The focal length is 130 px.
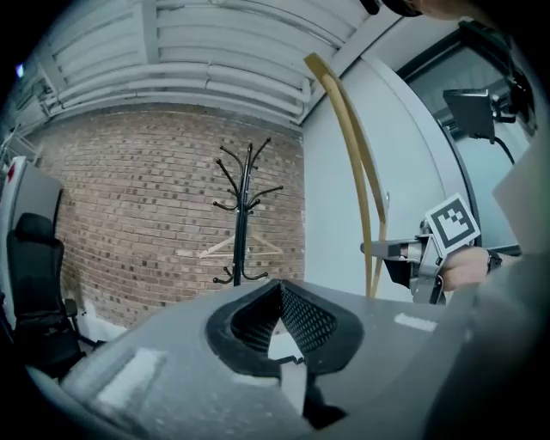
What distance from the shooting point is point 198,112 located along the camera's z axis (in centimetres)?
94.5

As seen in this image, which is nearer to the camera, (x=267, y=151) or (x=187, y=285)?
(x=187, y=285)

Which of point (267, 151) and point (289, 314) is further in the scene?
point (267, 151)

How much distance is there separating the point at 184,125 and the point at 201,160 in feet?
1.424

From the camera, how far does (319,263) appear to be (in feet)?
3.175

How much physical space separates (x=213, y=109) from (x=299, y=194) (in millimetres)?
1247

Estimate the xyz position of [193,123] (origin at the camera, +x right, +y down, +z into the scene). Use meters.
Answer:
(-0.753, -0.873, 0.920)

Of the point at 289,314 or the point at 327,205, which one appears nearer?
the point at 289,314

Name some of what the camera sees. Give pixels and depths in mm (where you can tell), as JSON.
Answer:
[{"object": "rack", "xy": [241, 224], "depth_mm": 569}, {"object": "hanger", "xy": [352, 155]}]

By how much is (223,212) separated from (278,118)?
1.203 m

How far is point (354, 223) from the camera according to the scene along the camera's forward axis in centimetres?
71.8

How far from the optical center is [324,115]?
3.400ft

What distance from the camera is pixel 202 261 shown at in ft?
2.701

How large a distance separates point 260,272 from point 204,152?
3.578ft

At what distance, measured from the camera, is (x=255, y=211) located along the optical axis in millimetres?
1035

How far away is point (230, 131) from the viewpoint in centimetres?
105.3

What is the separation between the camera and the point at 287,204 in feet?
3.813

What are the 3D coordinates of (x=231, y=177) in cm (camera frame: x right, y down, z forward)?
(-35.7, -32.8, 99.9)
